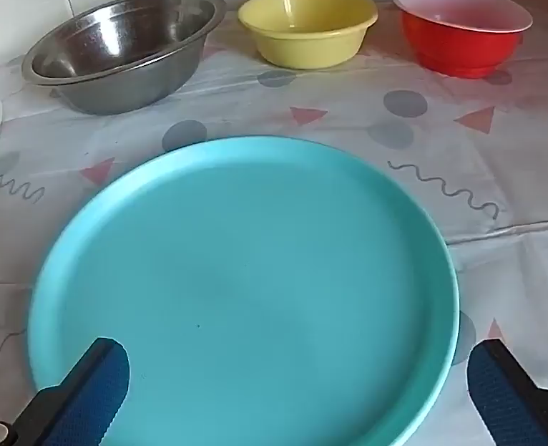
sensor-to-point (86, 377) distance - 0.091m.
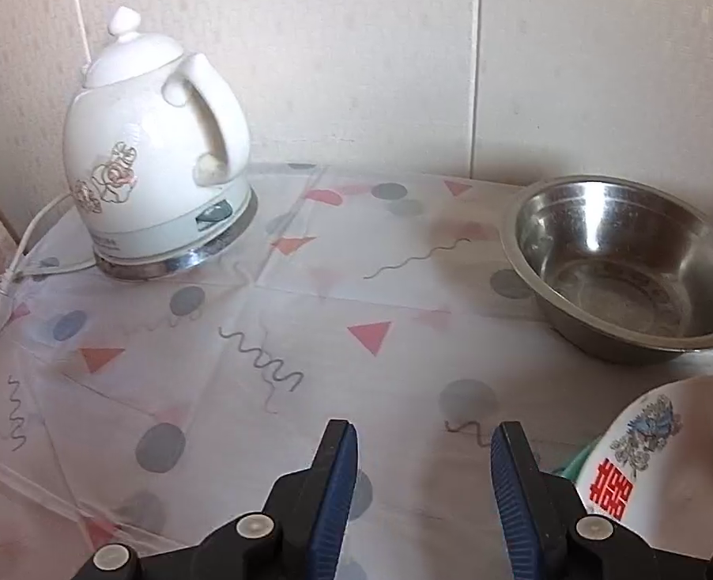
sensor-to-point (264, 96) distance - 0.429m.
